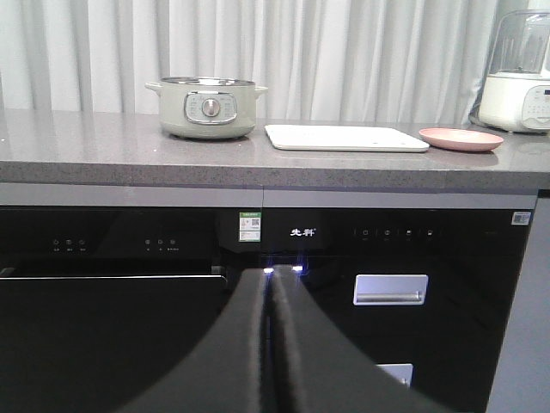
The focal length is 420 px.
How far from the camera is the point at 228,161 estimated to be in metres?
0.856

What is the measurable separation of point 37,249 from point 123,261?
0.163 metres

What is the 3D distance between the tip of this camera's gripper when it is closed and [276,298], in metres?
0.019

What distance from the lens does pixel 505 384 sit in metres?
1.069

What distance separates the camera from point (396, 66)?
1.437 meters

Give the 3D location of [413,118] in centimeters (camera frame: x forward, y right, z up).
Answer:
(149.6, 51.8, 24.8)

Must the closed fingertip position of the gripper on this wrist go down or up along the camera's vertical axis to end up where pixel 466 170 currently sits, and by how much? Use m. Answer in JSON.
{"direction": "up", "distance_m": 0.068}

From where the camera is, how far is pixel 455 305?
983 mm

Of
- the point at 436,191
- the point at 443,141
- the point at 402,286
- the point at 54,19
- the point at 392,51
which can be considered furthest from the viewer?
the point at 392,51

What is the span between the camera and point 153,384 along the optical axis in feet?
3.175

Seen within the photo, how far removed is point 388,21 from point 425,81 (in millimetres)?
244

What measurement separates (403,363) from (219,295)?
47.6 centimetres

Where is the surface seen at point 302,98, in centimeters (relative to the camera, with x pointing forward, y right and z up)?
(144.1, 12.8, 30.7)

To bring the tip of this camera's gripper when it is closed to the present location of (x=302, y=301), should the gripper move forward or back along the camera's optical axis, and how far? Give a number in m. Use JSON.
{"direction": "back", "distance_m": 0.025}

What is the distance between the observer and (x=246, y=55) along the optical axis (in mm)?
1390

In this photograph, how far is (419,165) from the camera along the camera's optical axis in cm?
89.0

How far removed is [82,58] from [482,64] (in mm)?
1306

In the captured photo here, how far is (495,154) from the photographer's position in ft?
3.359

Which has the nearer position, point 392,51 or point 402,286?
point 402,286

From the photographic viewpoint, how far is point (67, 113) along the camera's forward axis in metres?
1.333

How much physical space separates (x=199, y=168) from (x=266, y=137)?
1.084ft

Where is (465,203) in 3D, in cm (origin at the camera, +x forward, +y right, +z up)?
(90.3, 42.0, -2.9)

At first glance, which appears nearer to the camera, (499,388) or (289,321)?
(289,321)

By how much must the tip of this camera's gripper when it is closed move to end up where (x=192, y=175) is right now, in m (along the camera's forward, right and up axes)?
(0.703, -0.139, 0.058)

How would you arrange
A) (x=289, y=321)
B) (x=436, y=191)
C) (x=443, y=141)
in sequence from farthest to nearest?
(x=443, y=141) > (x=436, y=191) > (x=289, y=321)

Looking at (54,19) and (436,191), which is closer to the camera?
(436,191)

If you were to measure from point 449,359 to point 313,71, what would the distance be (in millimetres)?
928
